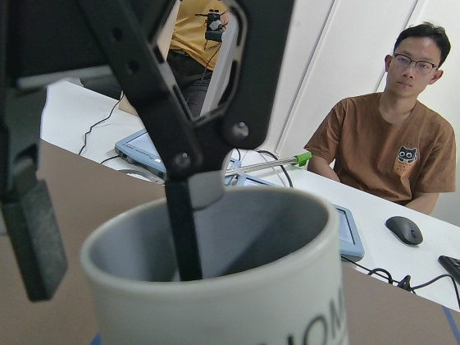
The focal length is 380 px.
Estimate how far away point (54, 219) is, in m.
0.139
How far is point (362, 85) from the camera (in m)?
2.287
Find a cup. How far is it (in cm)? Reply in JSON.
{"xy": [269, 287], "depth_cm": 9.4}
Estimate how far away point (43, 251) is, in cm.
13.1
